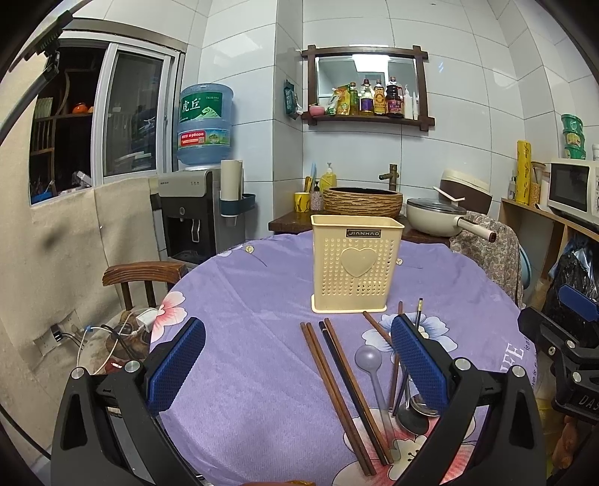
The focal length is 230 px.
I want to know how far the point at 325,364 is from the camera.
roughly 26.2 cm

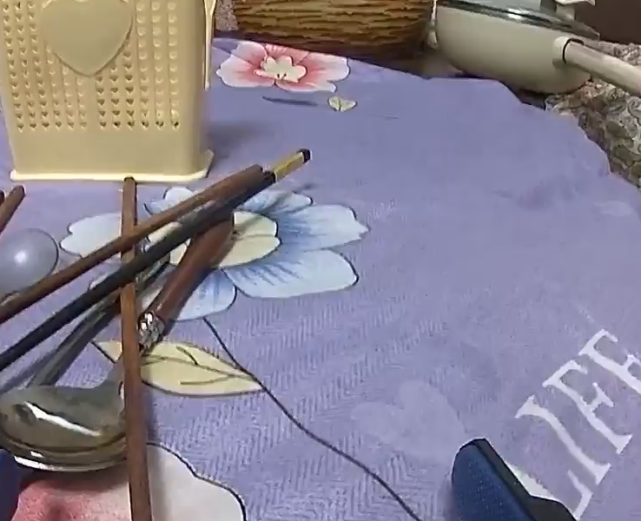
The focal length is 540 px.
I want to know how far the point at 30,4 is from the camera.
roughly 25.4 cm

